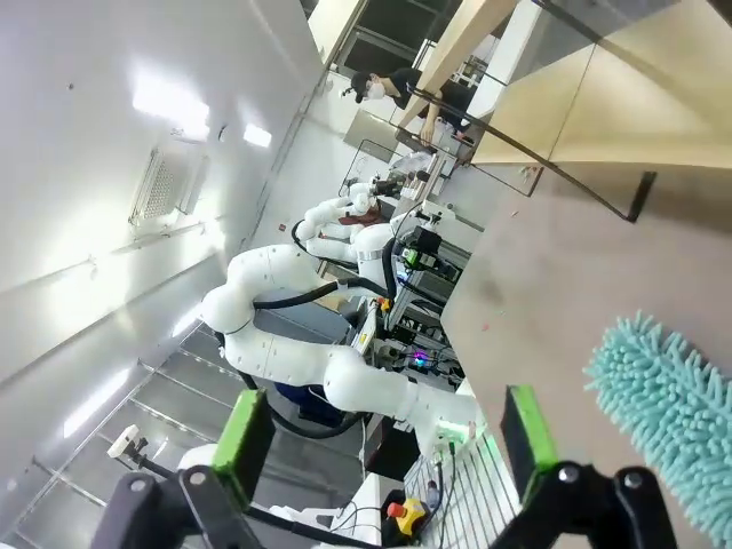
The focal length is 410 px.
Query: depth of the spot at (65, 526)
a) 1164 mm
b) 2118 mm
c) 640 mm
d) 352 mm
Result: b)
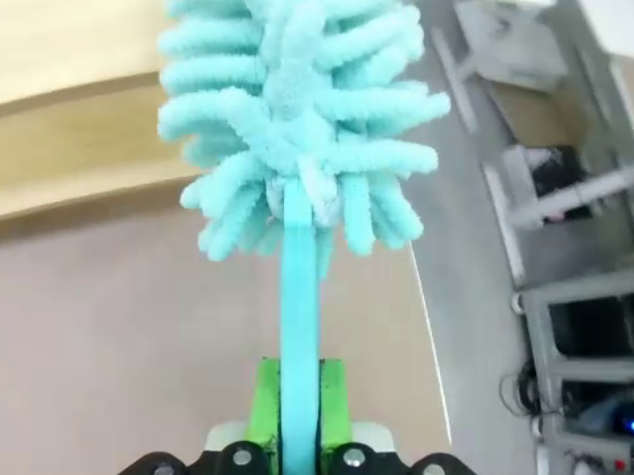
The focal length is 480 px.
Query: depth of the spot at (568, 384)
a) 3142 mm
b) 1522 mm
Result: b)
